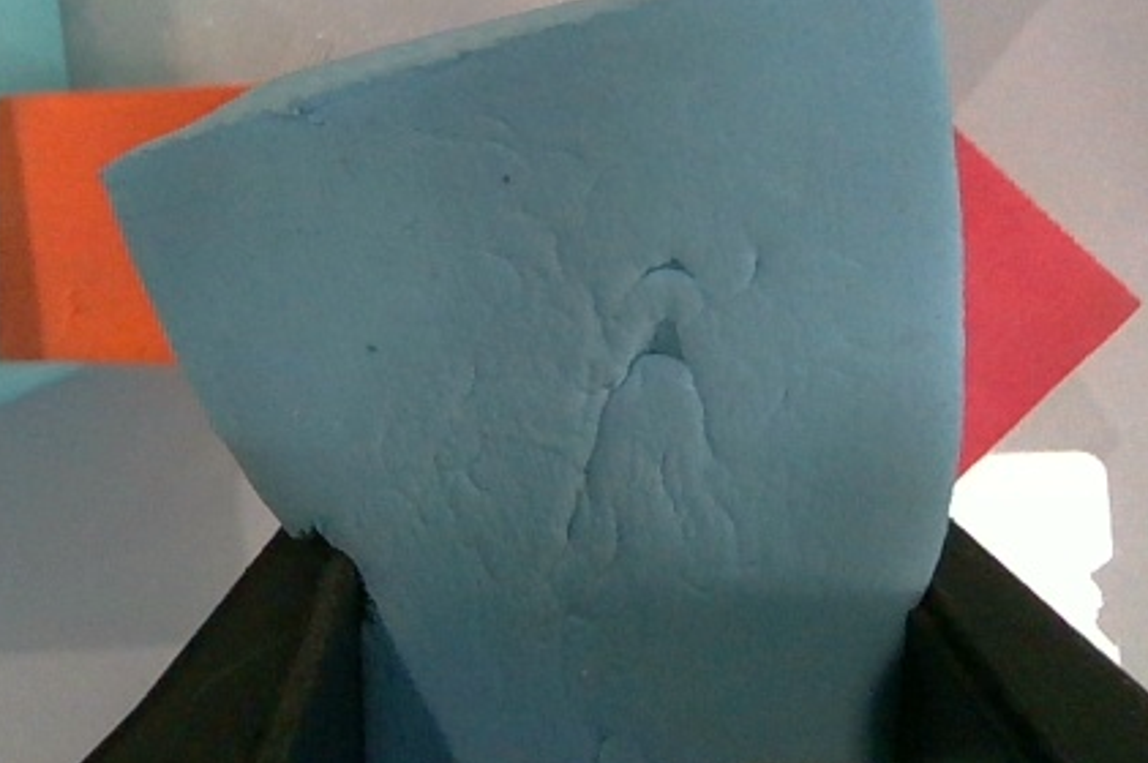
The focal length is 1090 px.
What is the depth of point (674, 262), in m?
0.079
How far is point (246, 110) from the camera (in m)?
0.082
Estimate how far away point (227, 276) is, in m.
0.082
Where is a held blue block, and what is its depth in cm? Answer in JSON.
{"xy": [563, 429], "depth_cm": 8.2}
